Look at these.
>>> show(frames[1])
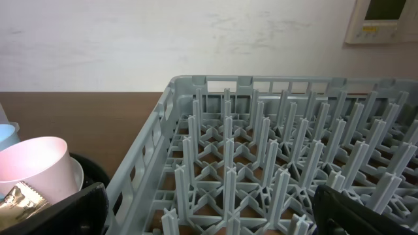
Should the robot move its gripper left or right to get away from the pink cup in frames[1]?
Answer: right
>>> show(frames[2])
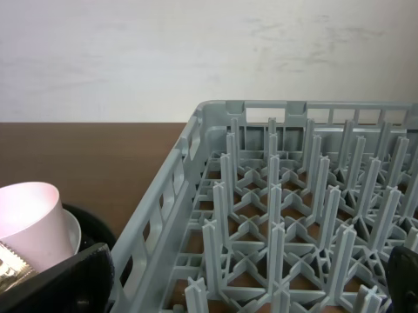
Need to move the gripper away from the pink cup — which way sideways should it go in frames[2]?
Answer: right
